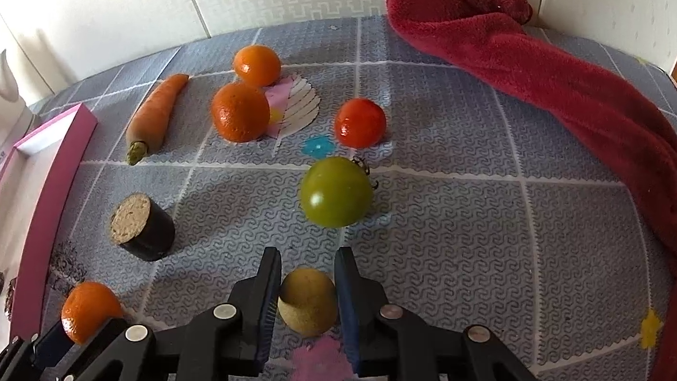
To reach the carrot at (156,117), the red tomato at (360,123) would have to move horizontally in the image, toward the left.
Sliding the small yellow-brown fruit at (307,300) over to the green tomato at (336,198) would move it in the image in this vertical direction: up.
If the robot picked up the dark cut cylinder at (142,226), it would carry it to the red towel at (551,93) by moving it to the right in the frame.
the carrot at (156,117) is the destination; in depth from the camera, the red towel at (551,93) goes farther
